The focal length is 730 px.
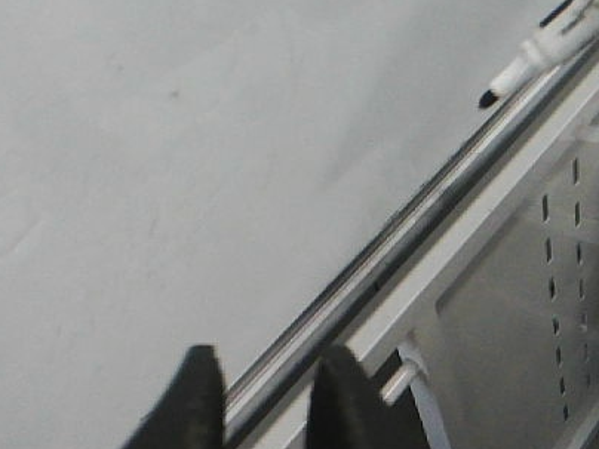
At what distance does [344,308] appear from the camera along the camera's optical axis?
1.123 feet

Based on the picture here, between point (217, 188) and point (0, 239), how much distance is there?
7.9 centimetres

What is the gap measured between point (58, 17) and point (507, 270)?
356 millimetres

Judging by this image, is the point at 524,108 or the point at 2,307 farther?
the point at 524,108

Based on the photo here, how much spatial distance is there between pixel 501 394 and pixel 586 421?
20.4 centimetres

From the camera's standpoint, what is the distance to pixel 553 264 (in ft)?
1.748

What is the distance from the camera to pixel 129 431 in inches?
10.80

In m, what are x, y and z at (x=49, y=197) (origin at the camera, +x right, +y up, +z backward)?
(-0.075, 0.008, -0.216)

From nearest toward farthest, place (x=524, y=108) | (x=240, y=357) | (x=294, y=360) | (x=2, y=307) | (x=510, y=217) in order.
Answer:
(x=2, y=307) < (x=240, y=357) < (x=294, y=360) < (x=524, y=108) < (x=510, y=217)

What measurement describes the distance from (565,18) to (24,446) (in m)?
0.214

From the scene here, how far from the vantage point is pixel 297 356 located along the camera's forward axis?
0.328 m

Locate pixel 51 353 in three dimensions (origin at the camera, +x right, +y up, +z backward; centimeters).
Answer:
(-8.0, -4.1, -23.5)

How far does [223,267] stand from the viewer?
0.279 m

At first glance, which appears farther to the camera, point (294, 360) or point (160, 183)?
point (294, 360)

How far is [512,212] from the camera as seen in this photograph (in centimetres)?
43.1

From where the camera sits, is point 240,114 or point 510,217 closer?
point 240,114

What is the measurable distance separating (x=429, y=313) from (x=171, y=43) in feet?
0.765

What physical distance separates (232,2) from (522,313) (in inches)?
14.21

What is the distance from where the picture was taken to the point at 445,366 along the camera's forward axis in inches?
17.83

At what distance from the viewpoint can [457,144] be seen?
36.9cm

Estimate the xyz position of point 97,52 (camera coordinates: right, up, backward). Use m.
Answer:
(-0.059, 0.050, -0.211)

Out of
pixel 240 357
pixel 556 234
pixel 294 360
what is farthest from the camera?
pixel 556 234

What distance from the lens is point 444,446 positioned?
48.6 centimetres
